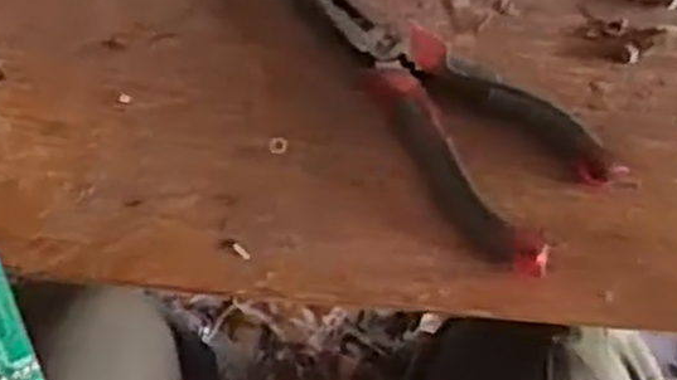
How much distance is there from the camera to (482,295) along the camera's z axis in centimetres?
33.4

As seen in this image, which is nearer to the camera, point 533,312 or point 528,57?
point 533,312

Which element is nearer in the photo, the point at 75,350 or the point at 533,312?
the point at 533,312

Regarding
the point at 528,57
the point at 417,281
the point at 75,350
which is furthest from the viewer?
the point at 75,350

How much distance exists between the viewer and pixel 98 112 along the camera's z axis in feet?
1.15

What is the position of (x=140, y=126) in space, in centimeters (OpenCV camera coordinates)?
(-7.5, -2.4, 35.0)

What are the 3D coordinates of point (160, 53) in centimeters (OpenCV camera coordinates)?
(-6.9, -5.3, 35.7)

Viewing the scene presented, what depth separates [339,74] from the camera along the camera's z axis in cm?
35.0

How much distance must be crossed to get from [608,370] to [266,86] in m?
0.26

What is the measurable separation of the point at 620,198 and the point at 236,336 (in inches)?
28.72

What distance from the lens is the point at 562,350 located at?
1.626 feet

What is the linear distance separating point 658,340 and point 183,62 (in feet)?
2.83

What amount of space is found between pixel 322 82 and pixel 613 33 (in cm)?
12.1

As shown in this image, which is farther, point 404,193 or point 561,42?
point 561,42

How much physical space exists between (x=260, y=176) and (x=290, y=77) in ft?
0.13

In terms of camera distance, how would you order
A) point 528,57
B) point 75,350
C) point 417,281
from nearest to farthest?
point 417,281 < point 528,57 < point 75,350

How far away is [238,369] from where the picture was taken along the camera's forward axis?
3.296ft

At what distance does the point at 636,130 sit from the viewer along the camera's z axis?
14.28 inches

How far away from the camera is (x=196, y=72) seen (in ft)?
1.17

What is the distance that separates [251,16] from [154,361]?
230 mm

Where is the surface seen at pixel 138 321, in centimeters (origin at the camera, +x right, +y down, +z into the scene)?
(-10.7, 7.0, 50.7)

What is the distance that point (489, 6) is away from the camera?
375 mm

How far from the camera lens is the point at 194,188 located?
1.130 feet
